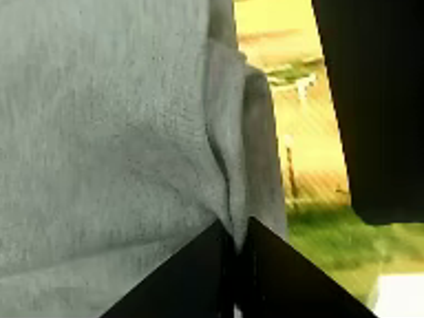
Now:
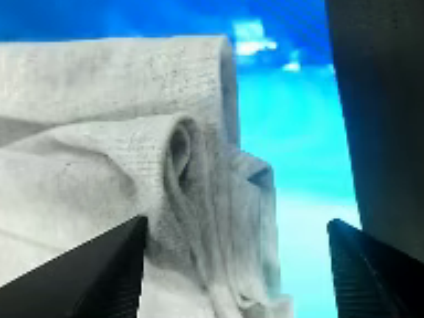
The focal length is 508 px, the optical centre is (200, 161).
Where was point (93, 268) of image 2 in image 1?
on the gripper
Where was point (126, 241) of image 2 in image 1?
on the gripper
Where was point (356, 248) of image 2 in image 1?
on the gripper
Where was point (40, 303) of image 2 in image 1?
on the gripper
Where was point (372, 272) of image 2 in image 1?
on the gripper
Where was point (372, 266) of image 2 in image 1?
on the gripper
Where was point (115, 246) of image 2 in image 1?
on the gripper
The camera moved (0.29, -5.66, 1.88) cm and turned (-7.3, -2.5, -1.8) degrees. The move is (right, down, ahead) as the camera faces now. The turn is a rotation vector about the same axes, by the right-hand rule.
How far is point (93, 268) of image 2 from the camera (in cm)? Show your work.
In image 1: it moves with the camera, so can't triangulate
Depth: about 12.8 cm
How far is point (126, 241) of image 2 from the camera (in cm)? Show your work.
In image 1: it moves with the camera, so can't triangulate
Depth: about 14.5 cm
